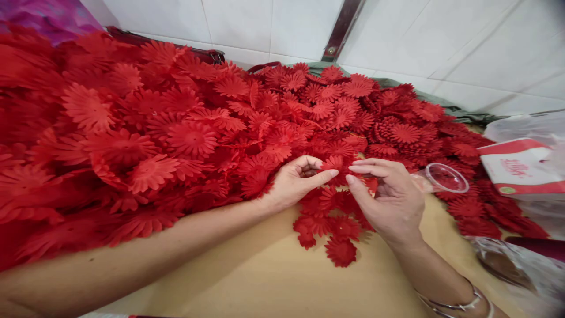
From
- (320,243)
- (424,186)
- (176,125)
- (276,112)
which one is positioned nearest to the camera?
(176,125)

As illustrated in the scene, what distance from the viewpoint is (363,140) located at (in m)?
0.32

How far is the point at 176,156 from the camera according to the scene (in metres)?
0.18

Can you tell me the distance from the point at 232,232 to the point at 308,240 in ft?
0.36

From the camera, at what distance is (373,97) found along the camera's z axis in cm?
34.5

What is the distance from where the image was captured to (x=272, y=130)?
0.25 metres

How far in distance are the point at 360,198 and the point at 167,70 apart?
0.33 metres

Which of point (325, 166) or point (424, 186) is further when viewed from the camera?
point (424, 186)

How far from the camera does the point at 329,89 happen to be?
0.30 m

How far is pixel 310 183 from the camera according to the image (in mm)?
191

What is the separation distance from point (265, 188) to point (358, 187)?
0.419 feet

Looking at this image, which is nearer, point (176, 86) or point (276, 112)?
point (176, 86)

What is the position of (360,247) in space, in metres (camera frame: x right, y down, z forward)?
(0.123, 0.180, 0.215)

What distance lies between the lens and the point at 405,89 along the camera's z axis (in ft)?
1.10

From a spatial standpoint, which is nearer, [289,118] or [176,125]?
[176,125]

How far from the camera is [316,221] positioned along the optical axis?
212mm

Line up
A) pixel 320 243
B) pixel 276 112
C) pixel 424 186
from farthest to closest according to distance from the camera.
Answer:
1. pixel 424 186
2. pixel 276 112
3. pixel 320 243

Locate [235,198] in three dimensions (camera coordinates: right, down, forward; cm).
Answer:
(-6.4, 7.1, 19.6)

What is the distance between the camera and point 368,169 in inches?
6.99

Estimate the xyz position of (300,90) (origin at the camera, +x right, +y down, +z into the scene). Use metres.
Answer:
(0.043, -0.208, 0.308)

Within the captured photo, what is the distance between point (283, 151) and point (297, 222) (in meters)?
0.15

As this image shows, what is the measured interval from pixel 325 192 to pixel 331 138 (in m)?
0.18

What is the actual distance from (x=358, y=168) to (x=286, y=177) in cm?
9.9
